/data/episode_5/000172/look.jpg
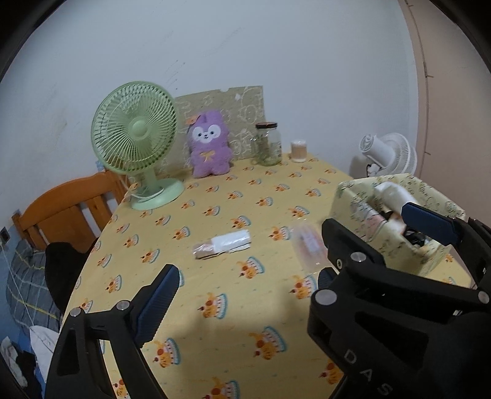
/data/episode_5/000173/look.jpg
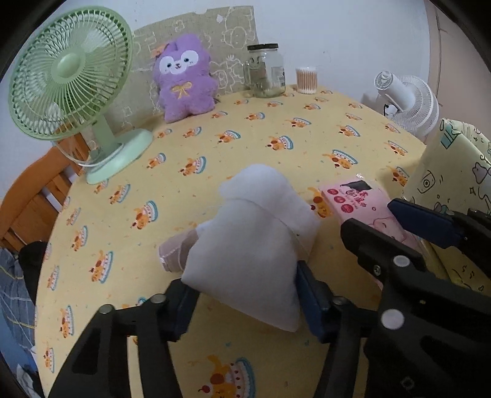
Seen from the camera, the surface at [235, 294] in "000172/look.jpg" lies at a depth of 9.1 inches.
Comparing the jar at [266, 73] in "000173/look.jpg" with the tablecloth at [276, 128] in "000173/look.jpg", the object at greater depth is the jar.
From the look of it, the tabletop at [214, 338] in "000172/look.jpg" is 7.1 inches from the camera.
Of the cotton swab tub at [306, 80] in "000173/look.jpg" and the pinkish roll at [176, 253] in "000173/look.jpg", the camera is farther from the cotton swab tub.
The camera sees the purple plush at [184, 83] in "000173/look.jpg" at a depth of 12.3 inches.
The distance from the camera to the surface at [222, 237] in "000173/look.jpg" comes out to 3.5 inches.
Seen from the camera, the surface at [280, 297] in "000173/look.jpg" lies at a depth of 3.6 inches.
